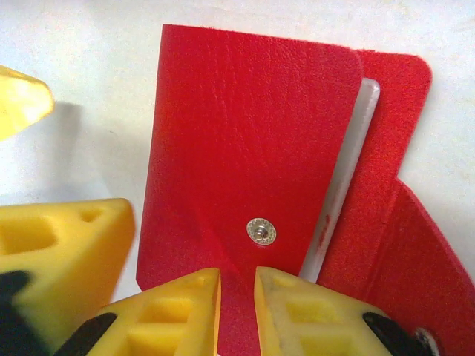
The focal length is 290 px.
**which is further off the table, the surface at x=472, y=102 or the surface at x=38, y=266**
the surface at x=38, y=266

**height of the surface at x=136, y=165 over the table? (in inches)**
0.0 in

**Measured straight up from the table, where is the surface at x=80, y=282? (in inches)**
2.4 in

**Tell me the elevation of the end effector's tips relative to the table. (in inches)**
0.6 in

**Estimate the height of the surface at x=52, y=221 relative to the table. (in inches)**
2.3 in

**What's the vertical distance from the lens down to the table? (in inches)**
3.5 in

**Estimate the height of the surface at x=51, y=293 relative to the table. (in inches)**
2.7 in

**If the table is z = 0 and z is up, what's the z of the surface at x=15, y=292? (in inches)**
2.8 in

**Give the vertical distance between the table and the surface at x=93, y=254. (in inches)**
2.3 in

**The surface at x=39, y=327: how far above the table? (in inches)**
2.7 in

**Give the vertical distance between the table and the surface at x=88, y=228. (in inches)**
2.2 in

